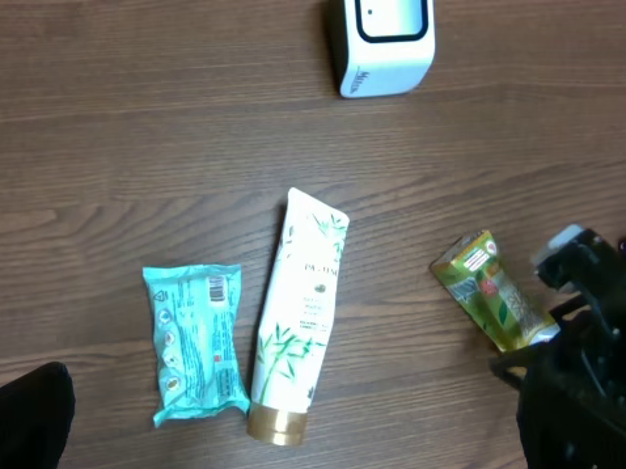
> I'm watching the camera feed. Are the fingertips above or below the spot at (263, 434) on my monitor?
above
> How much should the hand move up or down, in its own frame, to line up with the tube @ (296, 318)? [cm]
down 14.9 cm
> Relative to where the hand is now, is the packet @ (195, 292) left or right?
left
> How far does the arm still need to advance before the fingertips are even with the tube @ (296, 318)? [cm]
22.3 cm
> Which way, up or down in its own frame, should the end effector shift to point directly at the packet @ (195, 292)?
down
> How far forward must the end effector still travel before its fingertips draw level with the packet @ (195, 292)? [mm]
238 mm
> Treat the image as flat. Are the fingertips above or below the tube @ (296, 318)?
below
